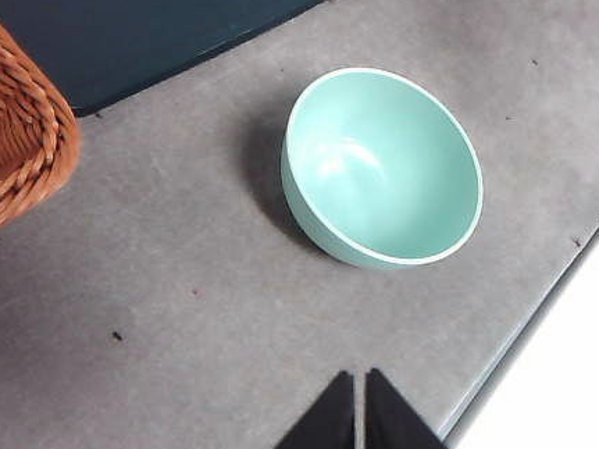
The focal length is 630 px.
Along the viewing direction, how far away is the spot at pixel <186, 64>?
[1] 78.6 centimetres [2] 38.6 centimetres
2
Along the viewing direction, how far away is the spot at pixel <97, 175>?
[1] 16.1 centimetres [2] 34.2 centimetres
2
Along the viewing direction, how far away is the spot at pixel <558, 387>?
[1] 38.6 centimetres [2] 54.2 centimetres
1
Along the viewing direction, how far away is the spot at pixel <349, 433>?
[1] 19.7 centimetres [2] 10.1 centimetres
2
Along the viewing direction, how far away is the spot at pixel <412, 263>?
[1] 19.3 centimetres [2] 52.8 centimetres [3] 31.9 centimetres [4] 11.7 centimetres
3
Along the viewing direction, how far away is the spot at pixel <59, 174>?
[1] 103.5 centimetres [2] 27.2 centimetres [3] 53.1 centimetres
2
